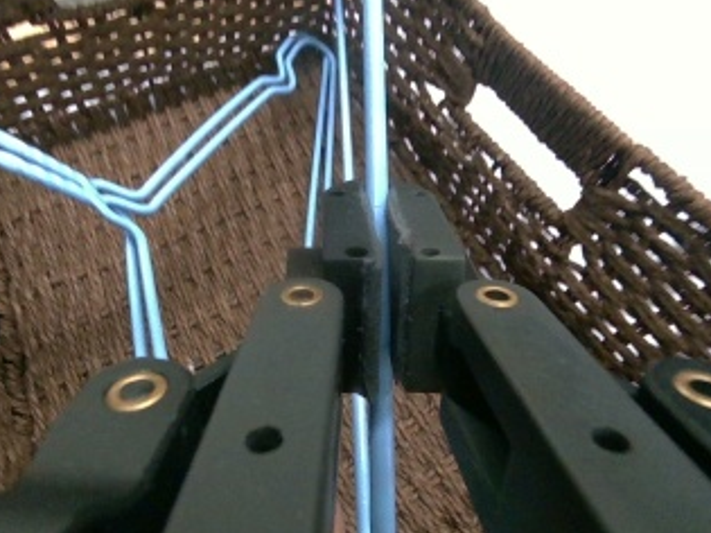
range to the spot at x=91, y=16	26.1 cm.
distance the spot at x=551, y=80 to the spot at x=91, y=16	24.1 cm.
the spot at x=551, y=80 depth	21.1 cm.
real distance the spot at x=459, y=193 to the spot at x=132, y=141	20.3 cm.
the spot at x=41, y=236 ↔ the spot at x=75, y=229 distance	1.7 cm.
